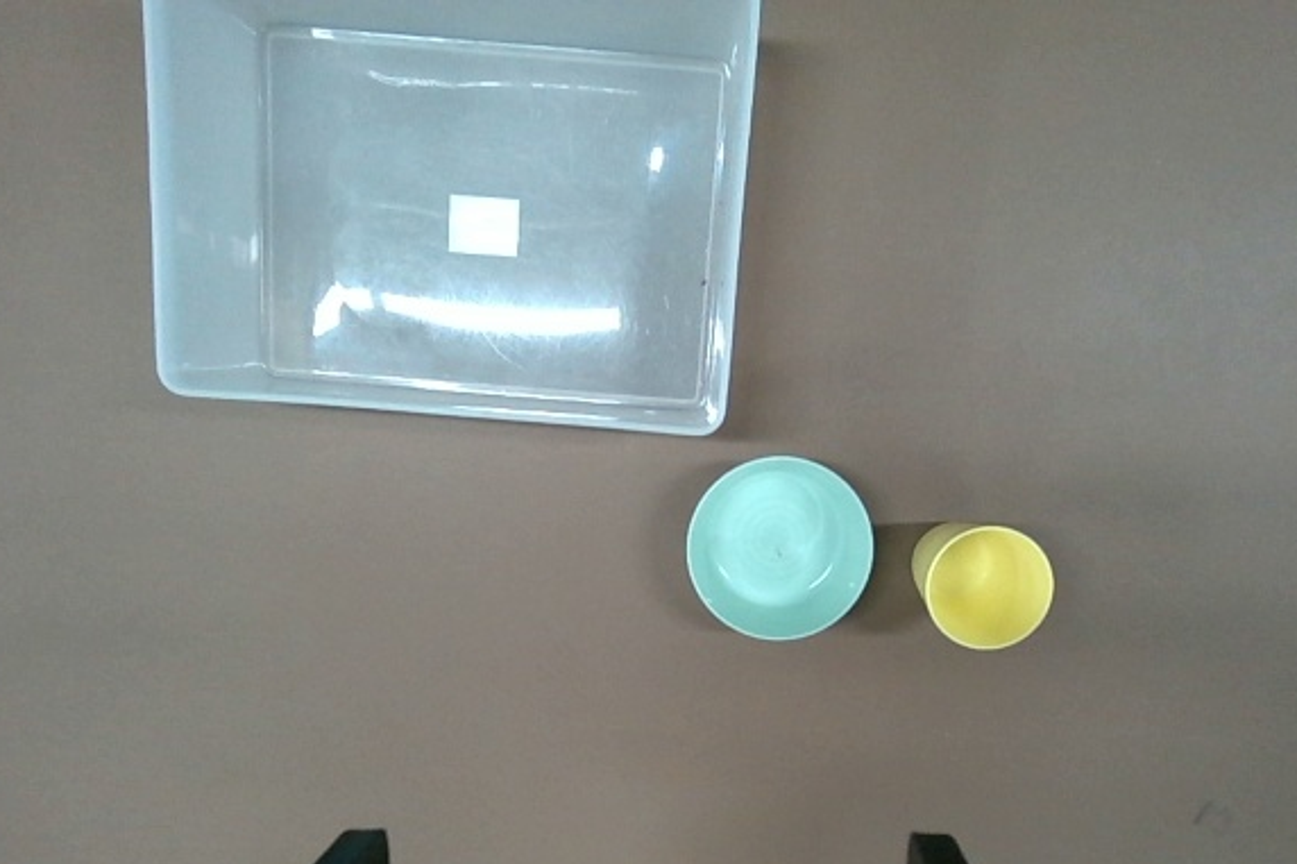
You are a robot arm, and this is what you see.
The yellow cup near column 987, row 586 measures 8.6 cm across.
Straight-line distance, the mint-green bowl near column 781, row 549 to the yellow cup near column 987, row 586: 13.8 cm.
